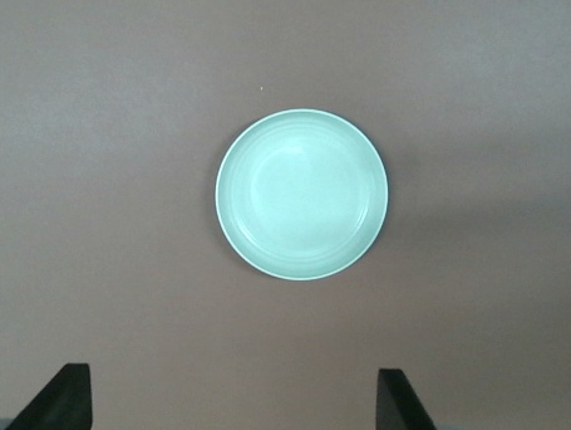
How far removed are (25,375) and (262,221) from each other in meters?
0.350

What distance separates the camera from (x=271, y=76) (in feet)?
1.725

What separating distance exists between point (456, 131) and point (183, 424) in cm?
47.2

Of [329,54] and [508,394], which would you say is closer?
[329,54]

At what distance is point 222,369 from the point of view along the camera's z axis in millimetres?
584

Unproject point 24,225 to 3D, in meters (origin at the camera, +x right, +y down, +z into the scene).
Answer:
(-0.302, 0.012, 0.547)

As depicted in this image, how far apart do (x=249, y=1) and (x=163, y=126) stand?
0.527 ft

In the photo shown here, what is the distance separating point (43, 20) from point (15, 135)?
0.128 metres

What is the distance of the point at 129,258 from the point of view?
0.558m

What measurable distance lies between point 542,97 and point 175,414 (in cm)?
55.8

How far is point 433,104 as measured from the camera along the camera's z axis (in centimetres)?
53.3

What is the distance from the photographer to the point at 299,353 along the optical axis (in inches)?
22.93

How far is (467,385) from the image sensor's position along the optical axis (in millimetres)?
592

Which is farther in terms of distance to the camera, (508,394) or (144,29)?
(508,394)

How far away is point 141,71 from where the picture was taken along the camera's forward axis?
0.520 m

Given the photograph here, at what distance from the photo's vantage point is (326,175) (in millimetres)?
546

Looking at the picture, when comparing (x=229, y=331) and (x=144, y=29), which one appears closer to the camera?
(x=144, y=29)

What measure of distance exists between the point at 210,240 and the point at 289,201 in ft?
0.333

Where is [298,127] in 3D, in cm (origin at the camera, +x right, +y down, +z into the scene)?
(1.3, -9.5, 53.2)

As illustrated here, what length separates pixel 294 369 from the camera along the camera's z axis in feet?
1.920

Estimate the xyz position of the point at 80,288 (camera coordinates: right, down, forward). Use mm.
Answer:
(-241, 87, 562)
